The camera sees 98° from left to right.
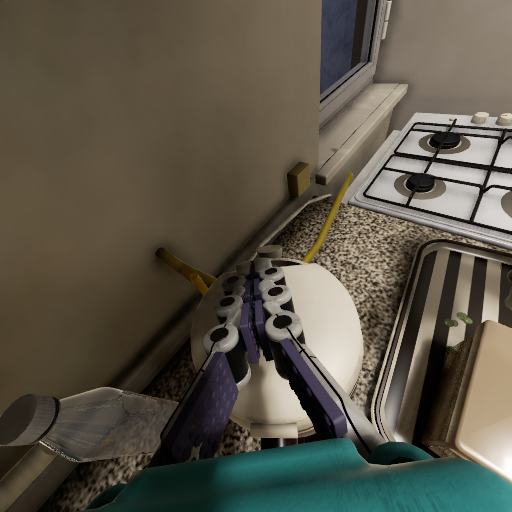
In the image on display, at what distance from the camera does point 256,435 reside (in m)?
0.134

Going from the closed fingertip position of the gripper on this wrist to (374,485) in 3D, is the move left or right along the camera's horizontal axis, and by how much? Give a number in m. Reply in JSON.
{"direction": "right", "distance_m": 0.016}

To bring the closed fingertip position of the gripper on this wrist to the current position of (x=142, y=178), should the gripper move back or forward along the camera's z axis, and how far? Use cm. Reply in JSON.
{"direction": "forward", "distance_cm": 11.9}

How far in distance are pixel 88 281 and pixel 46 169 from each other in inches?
5.00

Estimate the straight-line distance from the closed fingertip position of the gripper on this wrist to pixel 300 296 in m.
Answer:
0.047

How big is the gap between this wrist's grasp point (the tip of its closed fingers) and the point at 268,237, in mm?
329

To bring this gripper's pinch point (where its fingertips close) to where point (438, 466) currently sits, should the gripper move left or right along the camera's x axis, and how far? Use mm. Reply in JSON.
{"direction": "right", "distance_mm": 26}

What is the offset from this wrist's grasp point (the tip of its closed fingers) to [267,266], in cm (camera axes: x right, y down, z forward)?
(0.7, -1.2, -0.4)

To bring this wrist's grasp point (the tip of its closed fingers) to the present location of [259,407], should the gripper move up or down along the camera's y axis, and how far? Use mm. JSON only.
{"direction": "down", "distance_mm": 76}

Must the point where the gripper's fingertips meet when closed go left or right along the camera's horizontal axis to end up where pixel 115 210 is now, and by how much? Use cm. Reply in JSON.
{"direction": "left", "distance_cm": 16.3}

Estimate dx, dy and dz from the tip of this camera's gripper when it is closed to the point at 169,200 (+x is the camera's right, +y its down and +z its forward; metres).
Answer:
(-0.119, -0.095, 0.158)

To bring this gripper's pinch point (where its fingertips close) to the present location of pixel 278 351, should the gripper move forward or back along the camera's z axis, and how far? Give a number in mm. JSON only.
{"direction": "back", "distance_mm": 63}

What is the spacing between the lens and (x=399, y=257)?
45.2cm

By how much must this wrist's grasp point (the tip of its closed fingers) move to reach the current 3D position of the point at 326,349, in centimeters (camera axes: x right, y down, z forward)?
(4.8, 4.4, 0.3)

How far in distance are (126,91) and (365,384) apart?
18.67 inches

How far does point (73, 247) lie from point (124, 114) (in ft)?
0.491

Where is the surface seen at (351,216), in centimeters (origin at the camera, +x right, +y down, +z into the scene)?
(23.3, -9.7, 54.6)

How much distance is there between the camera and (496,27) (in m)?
0.651

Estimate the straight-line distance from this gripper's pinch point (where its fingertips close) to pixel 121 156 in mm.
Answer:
214

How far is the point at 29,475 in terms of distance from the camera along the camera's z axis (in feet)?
0.800
